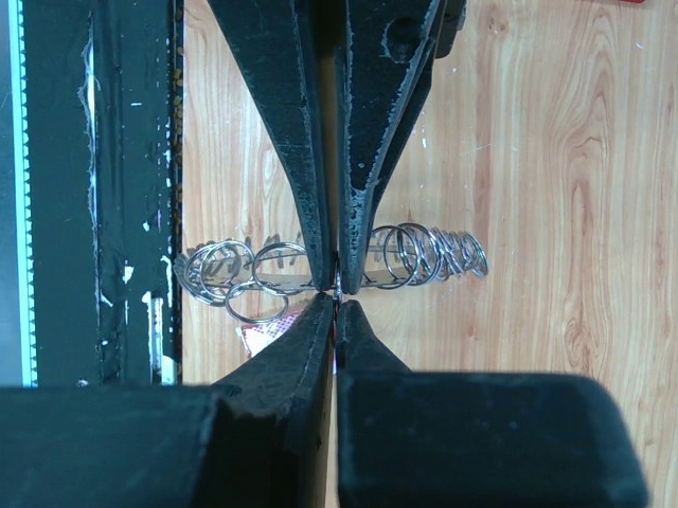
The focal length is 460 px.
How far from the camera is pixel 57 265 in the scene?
397 mm

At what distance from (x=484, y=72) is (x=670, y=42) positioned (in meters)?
0.179

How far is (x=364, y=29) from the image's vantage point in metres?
0.091

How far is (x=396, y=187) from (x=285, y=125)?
0.305 metres

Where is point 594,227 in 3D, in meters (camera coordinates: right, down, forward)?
(0.239, -0.025, 0.414)

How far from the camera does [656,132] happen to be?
1.345 ft

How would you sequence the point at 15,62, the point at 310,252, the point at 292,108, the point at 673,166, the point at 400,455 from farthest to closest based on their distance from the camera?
the point at 673,166 > the point at 15,62 > the point at 310,252 > the point at 292,108 > the point at 400,455

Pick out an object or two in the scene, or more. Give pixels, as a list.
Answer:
- card (264, 334)
- keyring (424, 254)

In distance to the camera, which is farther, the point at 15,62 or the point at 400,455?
the point at 15,62

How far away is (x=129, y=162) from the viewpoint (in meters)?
0.396

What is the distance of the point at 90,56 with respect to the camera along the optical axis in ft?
1.266

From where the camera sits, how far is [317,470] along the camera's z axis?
0.090 meters

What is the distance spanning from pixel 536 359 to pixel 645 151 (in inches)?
8.63

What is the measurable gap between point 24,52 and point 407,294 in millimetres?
385

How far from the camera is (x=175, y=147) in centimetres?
40.1

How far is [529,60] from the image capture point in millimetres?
402

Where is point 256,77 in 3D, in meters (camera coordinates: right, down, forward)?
(-0.018, -0.039, 0.102)

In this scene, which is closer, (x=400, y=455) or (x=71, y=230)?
(x=400, y=455)
